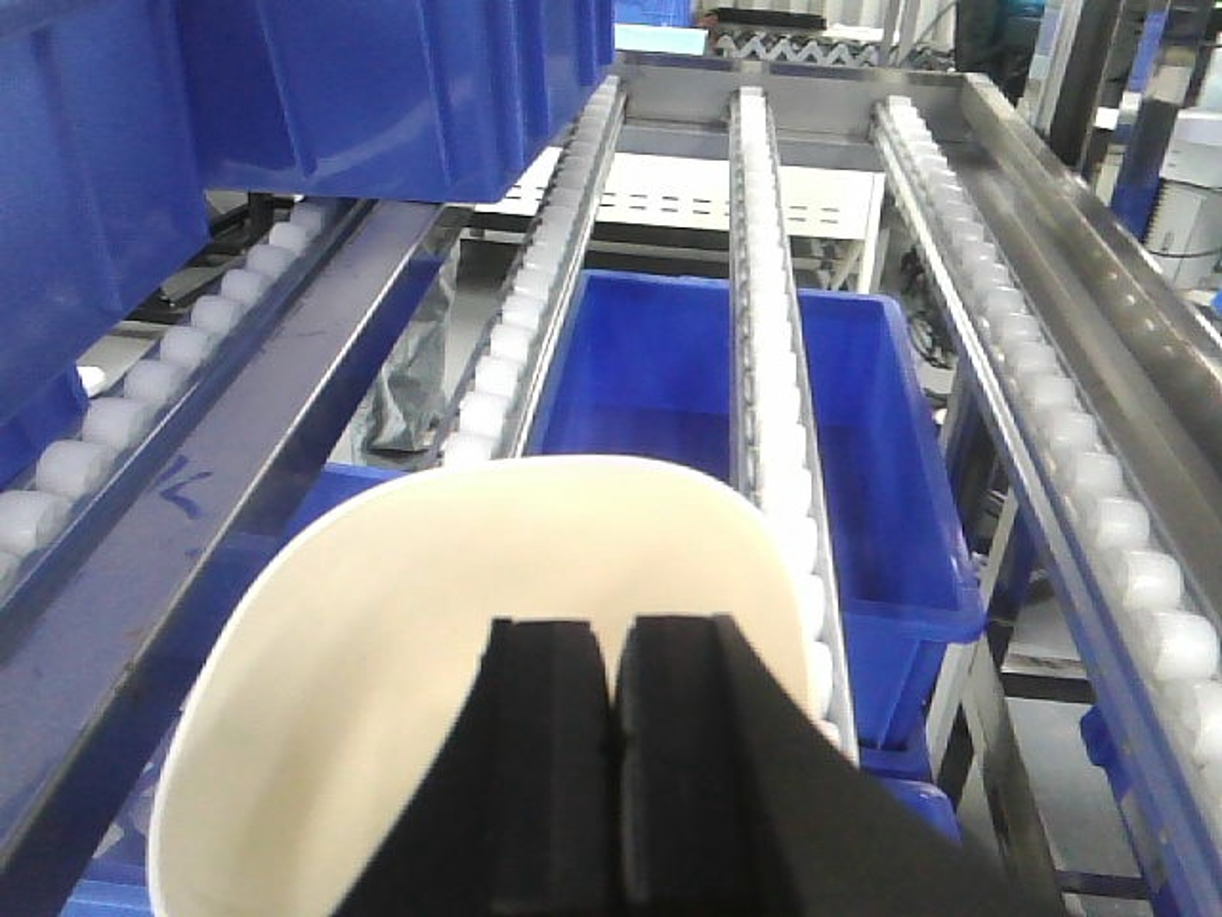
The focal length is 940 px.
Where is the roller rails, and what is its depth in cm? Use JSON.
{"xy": [764, 285], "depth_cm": 57.7}
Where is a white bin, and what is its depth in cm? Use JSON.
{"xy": [380, 707], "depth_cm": 22.8}
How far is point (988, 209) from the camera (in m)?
0.746
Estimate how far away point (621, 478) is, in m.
0.234
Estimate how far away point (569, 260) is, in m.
0.618
